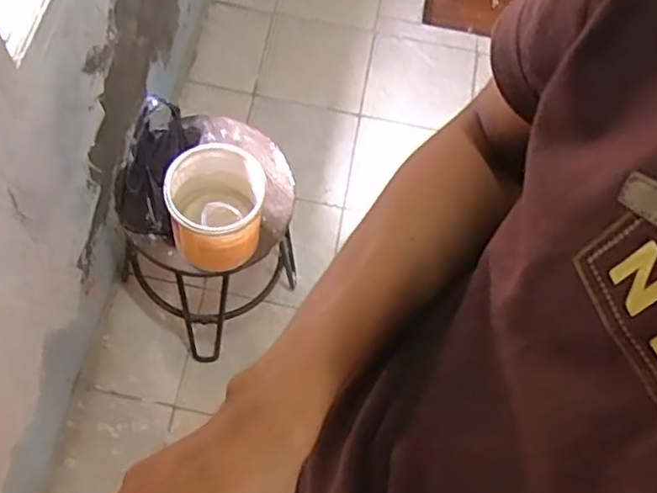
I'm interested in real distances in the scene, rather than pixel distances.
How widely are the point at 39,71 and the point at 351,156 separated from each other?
37.22 inches

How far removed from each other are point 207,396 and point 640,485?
1313 millimetres

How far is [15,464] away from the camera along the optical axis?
114.2 centimetres

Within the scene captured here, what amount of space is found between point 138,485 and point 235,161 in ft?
2.682

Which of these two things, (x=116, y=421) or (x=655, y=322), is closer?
(x=655, y=322)

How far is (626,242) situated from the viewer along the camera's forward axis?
23.5 cm

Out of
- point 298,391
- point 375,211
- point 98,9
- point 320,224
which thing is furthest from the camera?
point 320,224

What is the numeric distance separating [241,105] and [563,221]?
1.670 m

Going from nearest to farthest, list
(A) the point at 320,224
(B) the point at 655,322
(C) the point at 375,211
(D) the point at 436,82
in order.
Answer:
(B) the point at 655,322
(C) the point at 375,211
(A) the point at 320,224
(D) the point at 436,82

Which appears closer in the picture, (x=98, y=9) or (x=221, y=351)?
(x=98, y=9)

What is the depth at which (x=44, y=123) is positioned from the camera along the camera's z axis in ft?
3.370

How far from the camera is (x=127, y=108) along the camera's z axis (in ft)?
4.703

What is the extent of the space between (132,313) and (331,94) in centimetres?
86.5

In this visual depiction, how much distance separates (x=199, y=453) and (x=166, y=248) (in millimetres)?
874

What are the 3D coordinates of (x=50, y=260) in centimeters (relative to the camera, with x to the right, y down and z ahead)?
(-49.8, 2.4, 112.8)

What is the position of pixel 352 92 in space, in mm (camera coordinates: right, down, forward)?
(61, -440, 1963)

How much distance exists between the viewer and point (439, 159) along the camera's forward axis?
42.1 cm

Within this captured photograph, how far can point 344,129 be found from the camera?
72.67 inches

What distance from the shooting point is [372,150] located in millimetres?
1816

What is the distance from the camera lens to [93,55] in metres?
1.172

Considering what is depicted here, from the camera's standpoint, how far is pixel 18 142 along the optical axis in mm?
938

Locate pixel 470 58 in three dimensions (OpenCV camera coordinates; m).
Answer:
(0.406, -0.546, 2.055)

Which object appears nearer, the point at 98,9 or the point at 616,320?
the point at 616,320
